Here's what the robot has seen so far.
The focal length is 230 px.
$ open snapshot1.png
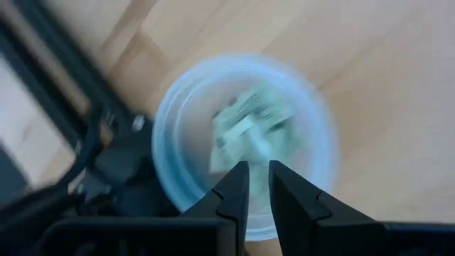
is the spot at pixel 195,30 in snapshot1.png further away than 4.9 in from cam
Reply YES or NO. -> YES.
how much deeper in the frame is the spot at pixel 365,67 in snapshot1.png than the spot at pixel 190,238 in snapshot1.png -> 4.6 in.
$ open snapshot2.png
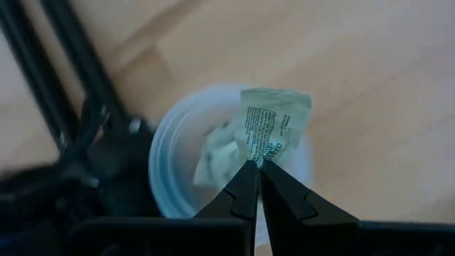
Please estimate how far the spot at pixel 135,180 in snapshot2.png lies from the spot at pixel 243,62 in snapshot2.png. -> 5.2 in.
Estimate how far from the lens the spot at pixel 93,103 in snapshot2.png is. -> 7.9 in.
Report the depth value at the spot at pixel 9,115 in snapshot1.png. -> 10.3 in.
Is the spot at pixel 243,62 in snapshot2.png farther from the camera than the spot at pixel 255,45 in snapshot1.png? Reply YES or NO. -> YES.
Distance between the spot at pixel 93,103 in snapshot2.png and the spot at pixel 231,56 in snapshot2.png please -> 5.1 in.
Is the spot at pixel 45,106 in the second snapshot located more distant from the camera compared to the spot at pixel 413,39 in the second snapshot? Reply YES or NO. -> YES.
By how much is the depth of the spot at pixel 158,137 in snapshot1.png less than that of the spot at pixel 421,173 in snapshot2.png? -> 1.1 in.
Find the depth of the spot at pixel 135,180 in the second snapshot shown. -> 7.2 in.
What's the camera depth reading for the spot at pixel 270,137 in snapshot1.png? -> 6.3 in.
